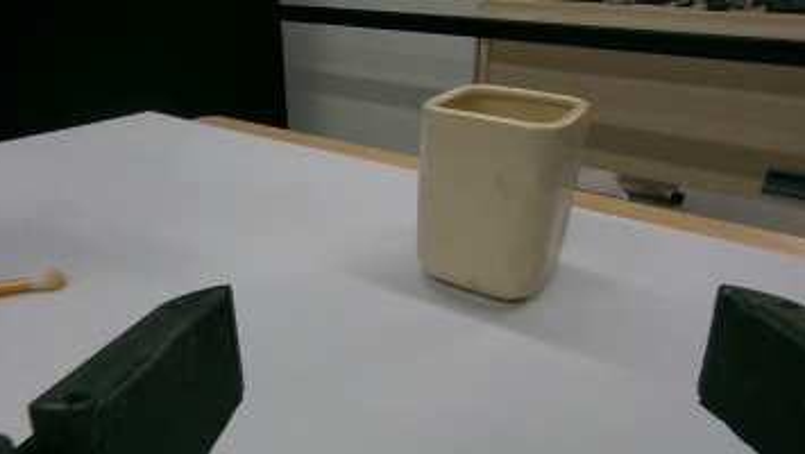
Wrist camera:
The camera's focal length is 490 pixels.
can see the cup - Yes
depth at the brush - 11.2 inches
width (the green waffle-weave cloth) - No green waffle-weave cloth visible
